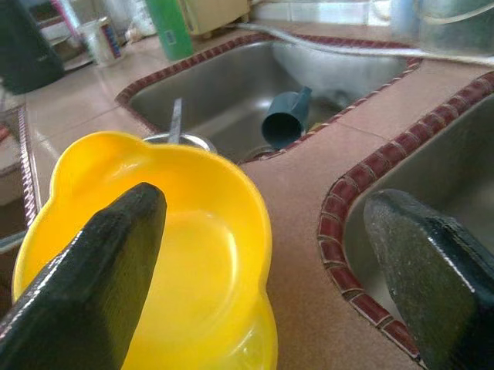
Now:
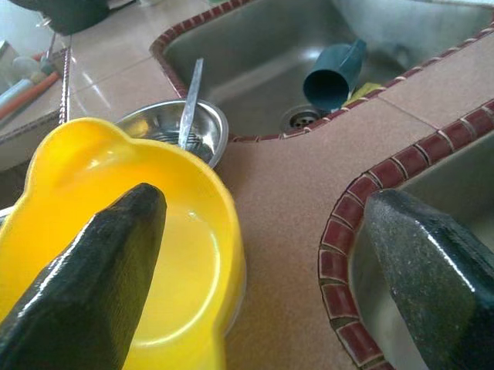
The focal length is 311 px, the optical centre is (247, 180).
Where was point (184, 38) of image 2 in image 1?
[147, 91]
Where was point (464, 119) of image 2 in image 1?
[408, 131]
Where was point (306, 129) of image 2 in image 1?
[282, 150]
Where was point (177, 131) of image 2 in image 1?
hidden
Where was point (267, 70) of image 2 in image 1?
[224, 119]
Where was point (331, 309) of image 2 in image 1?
[340, 285]
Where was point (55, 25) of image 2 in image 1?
[7, 85]
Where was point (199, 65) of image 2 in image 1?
[178, 104]
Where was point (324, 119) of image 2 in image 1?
[295, 142]
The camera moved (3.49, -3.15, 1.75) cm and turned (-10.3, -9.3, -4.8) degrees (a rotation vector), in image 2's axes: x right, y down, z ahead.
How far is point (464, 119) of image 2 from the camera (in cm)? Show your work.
Match in image 1: (408, 131)
Lens distortion: small
Without the rotation = (408, 131) rotated by (10.3, 9.3, 4.8) degrees = (495, 81)
Disparity in y = 81 - 119 = -38 px
Pixels from centre = 81 - 180 = -99 px
Depth = (focal length * move down - pixels from centre * move ahead) / disparity = (311 * (-3.15) - (-99) * 1.75) / (-38) = (-979.65 - (-173.25)) / (-38) = -806.4 / (-38) = 21.2 cm
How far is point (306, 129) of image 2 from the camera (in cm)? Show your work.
Match in image 1: (282, 150)
Lens distortion: small
Without the rotation = (282, 150) rotated by (10.3, 9.3, 4.8) degrees = (342, 95)
Disparity in x = 342 - 306 = 36 px
Pixels from centre = 342 - 247 = 95 px
Depth = (focal length * move right - pixels from centre * move ahead) / disparity = (311 * 3.49 - 95 * 1.75) / 36 = (1085.39 - 166.25) / 36 = 919.14 / 36 = 25.5 cm
